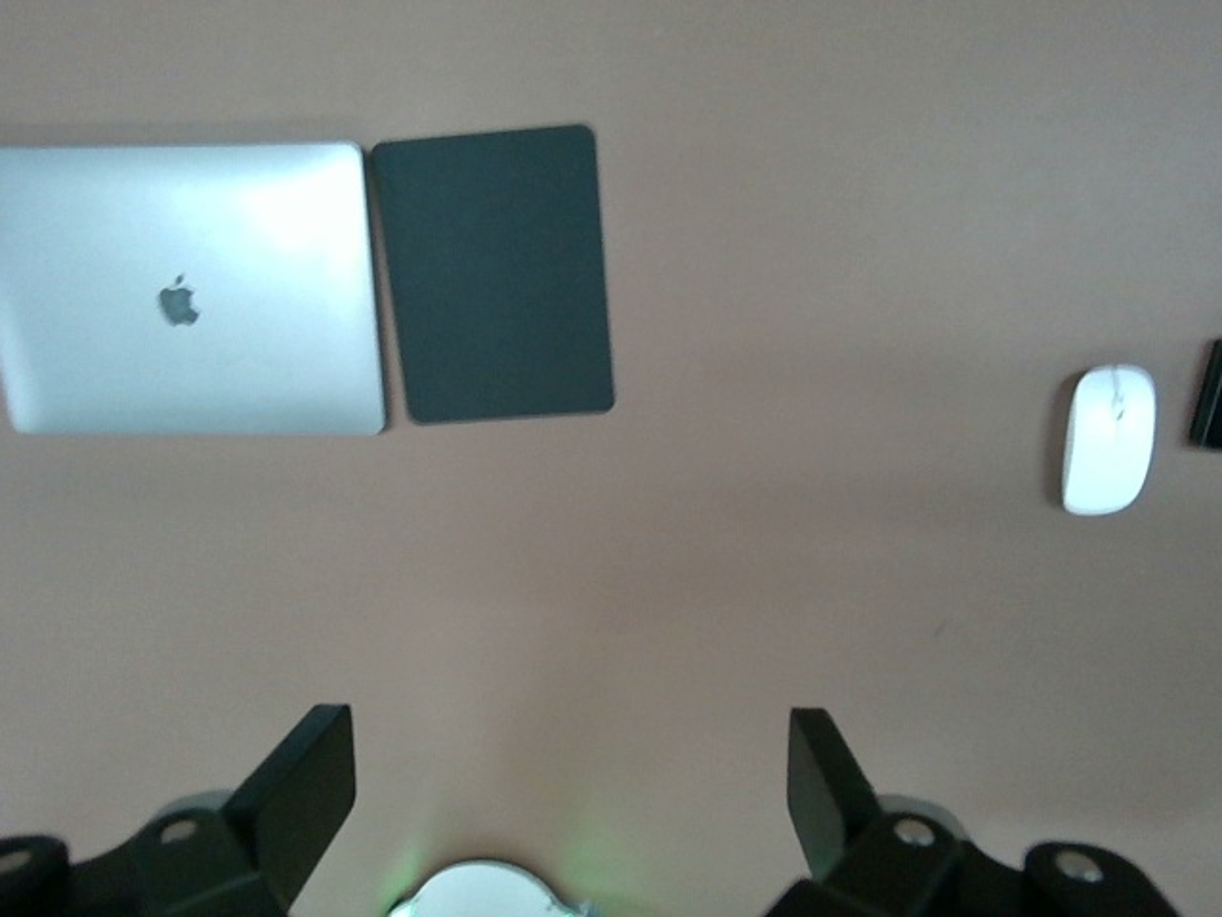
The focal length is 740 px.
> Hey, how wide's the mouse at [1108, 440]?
approx. 6.4cm
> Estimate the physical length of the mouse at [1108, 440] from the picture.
approx. 11.5cm
